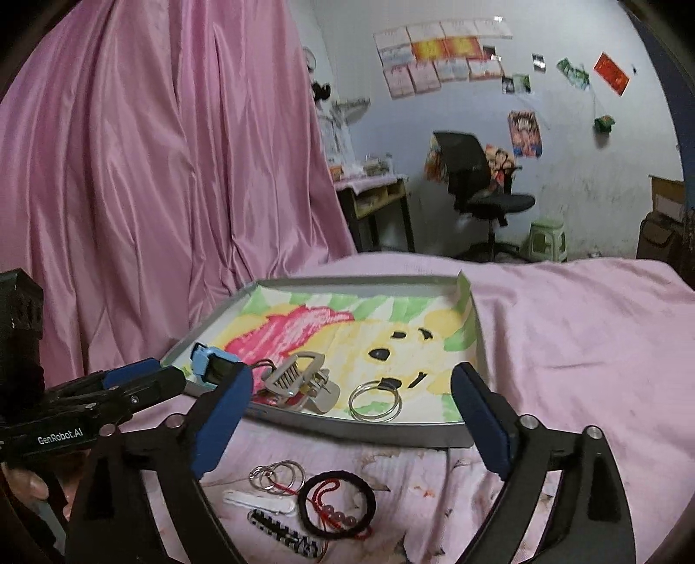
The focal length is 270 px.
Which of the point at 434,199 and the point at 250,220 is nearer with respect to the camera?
the point at 250,220

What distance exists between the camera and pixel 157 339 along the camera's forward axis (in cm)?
41.4

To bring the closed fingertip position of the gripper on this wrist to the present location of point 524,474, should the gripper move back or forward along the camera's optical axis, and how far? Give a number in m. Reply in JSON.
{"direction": "back", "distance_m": 0.085}

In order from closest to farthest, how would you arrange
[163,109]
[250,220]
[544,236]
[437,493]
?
1. [437,493]
2. [163,109]
3. [250,220]
4. [544,236]

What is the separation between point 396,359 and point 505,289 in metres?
0.214

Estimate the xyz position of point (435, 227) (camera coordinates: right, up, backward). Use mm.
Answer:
(679, 520, -2003)

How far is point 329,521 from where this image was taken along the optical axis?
12.6 cm

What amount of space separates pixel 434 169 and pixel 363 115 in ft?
2.382

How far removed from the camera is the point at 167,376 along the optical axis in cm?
12.4

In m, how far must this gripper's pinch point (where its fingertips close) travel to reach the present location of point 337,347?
0.176

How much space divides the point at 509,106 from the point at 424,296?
199.6cm

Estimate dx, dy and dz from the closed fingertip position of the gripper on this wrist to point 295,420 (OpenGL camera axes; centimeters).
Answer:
(-4.4, -6.4, -6.2)

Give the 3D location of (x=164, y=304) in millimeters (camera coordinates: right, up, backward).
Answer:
(-366, -24, -436)

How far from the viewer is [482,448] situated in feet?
0.231

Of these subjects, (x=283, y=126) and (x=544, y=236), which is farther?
(x=544, y=236)

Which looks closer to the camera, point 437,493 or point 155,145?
point 437,493

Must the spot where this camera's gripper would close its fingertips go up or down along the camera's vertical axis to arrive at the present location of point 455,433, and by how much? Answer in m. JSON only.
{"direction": "down", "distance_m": 0.061}

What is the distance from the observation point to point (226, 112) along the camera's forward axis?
0.749 metres

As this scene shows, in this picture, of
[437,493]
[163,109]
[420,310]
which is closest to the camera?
[437,493]

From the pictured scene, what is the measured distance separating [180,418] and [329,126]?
2.021 meters

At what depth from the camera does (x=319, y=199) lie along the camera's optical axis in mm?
1001

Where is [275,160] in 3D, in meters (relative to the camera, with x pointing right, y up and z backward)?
(-0.311, 0.554, -0.989)

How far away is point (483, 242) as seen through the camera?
69.44 inches

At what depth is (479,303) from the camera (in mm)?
349

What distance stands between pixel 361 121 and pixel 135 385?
2.262 metres

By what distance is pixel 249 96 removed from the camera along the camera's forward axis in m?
0.821

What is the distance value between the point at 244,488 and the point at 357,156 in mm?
2238
